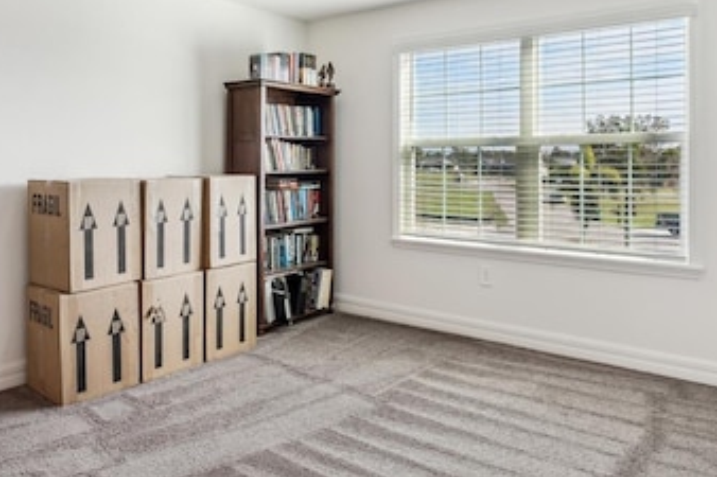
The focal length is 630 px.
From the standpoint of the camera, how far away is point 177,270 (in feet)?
11.6

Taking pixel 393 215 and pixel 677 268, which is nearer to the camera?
pixel 677 268

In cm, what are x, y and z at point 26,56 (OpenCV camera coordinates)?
(-182, -99, 309)

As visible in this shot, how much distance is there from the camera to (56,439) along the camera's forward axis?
2.65 metres

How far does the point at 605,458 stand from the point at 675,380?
1.25 metres

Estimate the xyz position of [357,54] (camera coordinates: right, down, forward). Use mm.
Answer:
(-22, -1458, 4832)

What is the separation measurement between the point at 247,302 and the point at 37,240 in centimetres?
139

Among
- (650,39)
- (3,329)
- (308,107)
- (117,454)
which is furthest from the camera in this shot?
(308,107)

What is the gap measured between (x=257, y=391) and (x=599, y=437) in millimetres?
1580

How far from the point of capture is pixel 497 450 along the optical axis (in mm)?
2874

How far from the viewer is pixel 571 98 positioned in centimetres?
412

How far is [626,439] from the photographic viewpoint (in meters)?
3.07

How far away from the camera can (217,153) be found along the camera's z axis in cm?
442

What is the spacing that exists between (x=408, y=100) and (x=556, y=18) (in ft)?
3.82

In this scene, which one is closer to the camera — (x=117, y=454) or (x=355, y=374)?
(x=117, y=454)

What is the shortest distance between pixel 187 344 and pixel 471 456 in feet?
5.50

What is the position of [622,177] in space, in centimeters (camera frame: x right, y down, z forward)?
(153, -39, 400)

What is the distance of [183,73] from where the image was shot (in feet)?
13.3

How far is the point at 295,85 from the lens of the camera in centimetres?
443

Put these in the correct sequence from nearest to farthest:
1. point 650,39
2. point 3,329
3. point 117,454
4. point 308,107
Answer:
point 117,454 → point 3,329 → point 650,39 → point 308,107

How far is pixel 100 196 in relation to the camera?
305 cm

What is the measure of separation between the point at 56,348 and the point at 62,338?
81 millimetres
